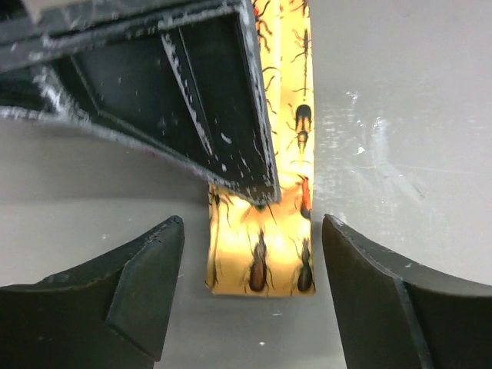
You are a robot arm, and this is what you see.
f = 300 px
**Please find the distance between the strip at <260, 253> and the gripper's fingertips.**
approx 2.9 cm

